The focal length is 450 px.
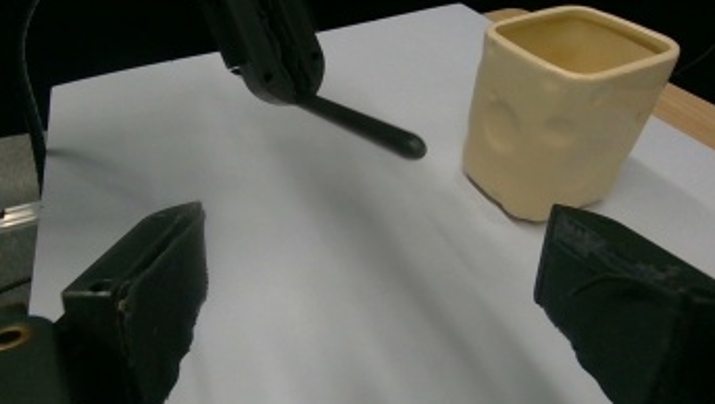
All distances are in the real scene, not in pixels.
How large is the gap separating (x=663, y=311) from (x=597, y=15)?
0.279 metres

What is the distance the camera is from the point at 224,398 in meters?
0.225

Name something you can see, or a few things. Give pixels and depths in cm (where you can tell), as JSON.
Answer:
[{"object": "yellow cup", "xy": [561, 107], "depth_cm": 24.4}, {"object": "stick", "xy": [365, 130]}]

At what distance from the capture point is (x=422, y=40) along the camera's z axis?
20.32 inches

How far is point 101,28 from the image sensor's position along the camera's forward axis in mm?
875

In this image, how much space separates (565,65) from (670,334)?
0.951 ft

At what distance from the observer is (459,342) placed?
0.248m

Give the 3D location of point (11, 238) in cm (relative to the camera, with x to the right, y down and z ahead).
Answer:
(-97.7, 10.2, 119.9)

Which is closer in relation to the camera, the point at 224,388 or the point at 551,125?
the point at 224,388

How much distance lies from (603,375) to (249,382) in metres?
0.192

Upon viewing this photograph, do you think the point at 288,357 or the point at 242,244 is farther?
the point at 242,244

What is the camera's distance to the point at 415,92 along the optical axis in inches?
17.16

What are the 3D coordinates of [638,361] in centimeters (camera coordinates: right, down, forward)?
(4.4, 2.5, 7.4)

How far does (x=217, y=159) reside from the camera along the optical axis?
368 millimetres

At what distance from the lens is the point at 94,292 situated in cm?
6.2

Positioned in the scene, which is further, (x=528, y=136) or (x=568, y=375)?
(x=528, y=136)

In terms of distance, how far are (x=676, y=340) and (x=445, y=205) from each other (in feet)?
0.845

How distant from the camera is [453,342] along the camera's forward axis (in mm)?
248
